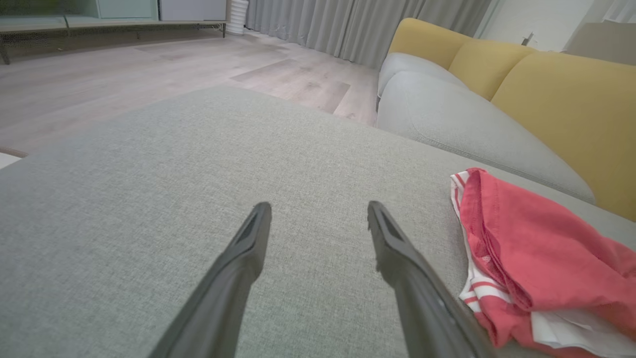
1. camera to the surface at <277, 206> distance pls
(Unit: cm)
21.6 centimetres or so.
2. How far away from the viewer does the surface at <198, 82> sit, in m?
Roughly 1.398 metres.
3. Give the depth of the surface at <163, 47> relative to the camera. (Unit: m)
About 1.777 metres.
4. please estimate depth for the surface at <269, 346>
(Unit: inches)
Looks like 5.5 inches.
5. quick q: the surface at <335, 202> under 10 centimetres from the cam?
No
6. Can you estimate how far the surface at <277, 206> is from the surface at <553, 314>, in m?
The distance is about 0.226 metres.
